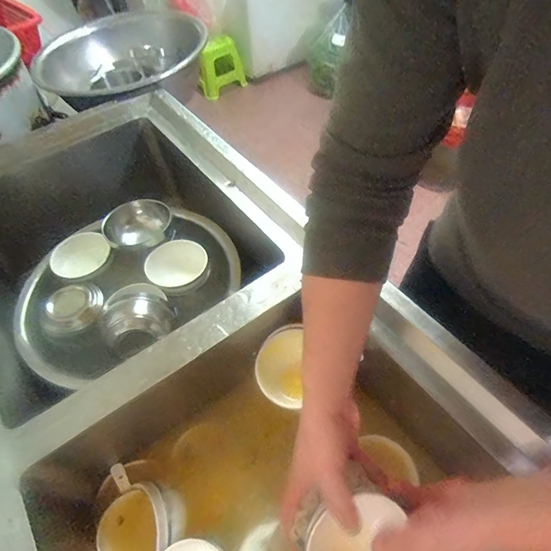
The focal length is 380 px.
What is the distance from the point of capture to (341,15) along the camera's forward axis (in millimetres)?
2191

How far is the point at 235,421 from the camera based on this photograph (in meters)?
0.59

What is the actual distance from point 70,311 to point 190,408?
0.877 feet

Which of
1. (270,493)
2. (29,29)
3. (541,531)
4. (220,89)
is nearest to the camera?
(541,531)

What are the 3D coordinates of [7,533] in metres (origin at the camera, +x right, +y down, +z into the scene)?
(-0.273, 0.264, 0.385)

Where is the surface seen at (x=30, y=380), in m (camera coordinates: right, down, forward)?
(-0.394, 0.170, 0.619)

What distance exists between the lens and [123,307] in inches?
24.20

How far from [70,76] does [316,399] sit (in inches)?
41.32

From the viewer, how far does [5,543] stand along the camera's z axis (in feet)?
1.25

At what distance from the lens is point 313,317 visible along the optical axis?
39.6 centimetres

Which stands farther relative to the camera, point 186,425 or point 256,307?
point 186,425

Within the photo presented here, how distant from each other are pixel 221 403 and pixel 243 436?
0.213 ft

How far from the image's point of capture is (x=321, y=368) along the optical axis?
388 millimetres

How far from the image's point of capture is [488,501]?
326mm

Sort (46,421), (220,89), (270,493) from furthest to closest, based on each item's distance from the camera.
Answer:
1. (220,89)
2. (270,493)
3. (46,421)

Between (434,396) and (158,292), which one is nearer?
(434,396)

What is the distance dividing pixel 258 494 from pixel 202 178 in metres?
0.70

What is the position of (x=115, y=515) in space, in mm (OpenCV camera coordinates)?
(-219, 329, 513)

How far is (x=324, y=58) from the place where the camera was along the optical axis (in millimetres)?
2297

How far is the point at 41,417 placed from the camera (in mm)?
438

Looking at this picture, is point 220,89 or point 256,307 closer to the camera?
point 256,307

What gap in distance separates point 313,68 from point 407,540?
2.43 m

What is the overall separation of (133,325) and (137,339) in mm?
36
